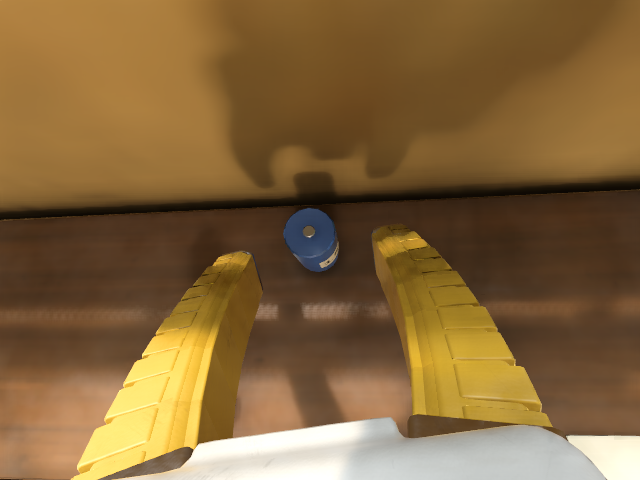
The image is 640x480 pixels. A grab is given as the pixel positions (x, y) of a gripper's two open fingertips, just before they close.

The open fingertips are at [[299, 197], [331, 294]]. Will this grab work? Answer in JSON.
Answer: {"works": false, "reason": "blocked"}

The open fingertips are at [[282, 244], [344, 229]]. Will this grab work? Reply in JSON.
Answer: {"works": true}

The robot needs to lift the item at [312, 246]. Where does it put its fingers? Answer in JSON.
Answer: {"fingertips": [[265, 230], [366, 256]]}

